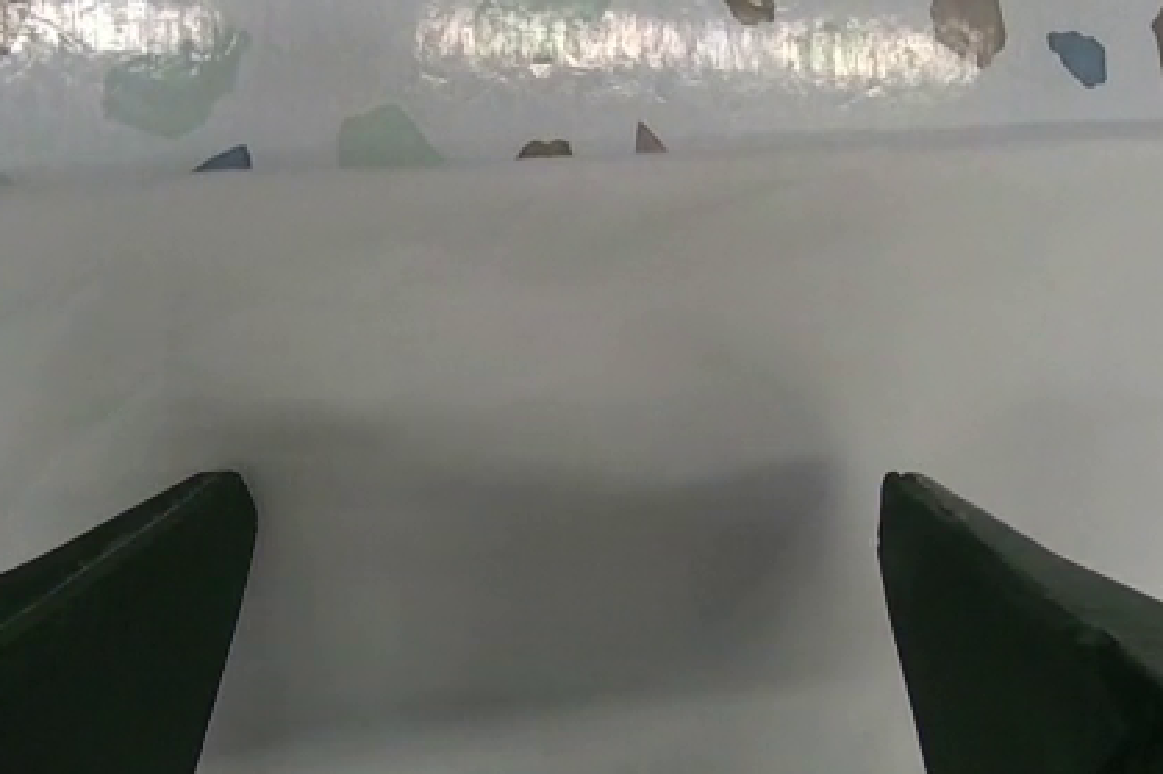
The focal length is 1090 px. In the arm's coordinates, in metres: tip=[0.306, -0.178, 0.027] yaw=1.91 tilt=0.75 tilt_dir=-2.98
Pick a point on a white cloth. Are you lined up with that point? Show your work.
White cloth: at (562, 423)
Spot straight below the gripper: (547, 472)
Gap right in the image ≈ 0.003 m
Gap up in the image ≈ 0.008 m
Image right, in the arm's axes = (cos(yaw), sin(yaw)) = (cos(1.91), sin(1.91)) = (-0.333, 0.943)
Image up, in the arm's axes = (-sin(yaw), cos(yaw)) = (-0.943, -0.333)
Move = gap right × image right + gap up × image up = 0.003 × (-0.333, 0.943) + 0.008 × (-0.943, -0.333) = (-0.009, 0.000) m
Target = tip + move = (0.306, -0.178) + (-0.009, 0.000) = (0.297, -0.178) m
Distance to move = √((-0.009)² + 0.000²) = 0.009 m
Lined up (within 0.02 m)? 0.009 < 0.02, so yes
